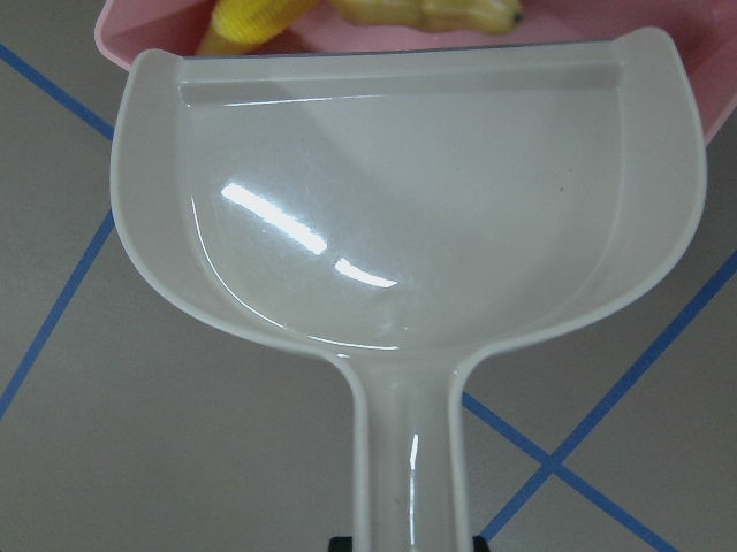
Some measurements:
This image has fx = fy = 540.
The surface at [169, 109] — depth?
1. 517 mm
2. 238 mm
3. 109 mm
2.
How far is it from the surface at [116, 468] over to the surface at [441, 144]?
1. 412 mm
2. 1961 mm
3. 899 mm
1.
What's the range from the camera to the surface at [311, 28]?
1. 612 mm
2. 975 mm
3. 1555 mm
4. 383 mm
4.
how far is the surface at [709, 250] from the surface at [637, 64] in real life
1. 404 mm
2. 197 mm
2.
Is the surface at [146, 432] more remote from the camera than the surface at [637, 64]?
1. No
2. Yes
2.
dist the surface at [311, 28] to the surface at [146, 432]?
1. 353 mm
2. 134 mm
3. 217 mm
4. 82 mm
1.
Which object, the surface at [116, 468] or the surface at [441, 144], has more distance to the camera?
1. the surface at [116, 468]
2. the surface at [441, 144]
1.
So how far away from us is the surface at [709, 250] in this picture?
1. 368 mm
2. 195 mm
1.
